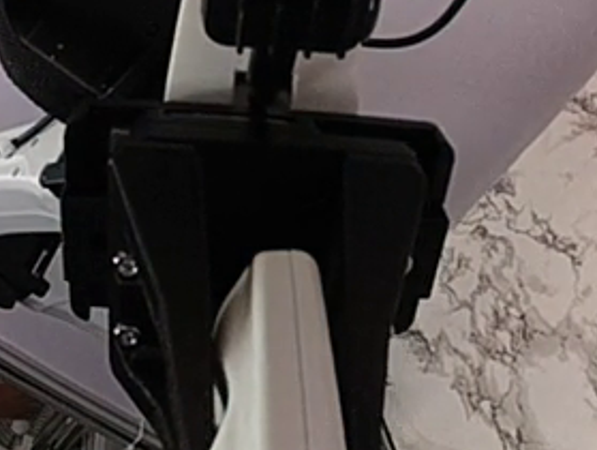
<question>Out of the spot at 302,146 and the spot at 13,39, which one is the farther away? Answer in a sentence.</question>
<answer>I'd go with the spot at 13,39.</answer>
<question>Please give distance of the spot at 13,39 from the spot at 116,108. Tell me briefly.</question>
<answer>roughly 3.2 in</answer>
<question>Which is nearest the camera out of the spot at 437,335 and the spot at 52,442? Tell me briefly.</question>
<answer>The spot at 437,335, it seems.</answer>
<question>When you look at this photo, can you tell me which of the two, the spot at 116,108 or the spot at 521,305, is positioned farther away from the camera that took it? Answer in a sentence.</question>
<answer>The spot at 521,305, it's more distant.</answer>
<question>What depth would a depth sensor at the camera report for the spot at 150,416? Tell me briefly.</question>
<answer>Maybe 6.4 in.</answer>
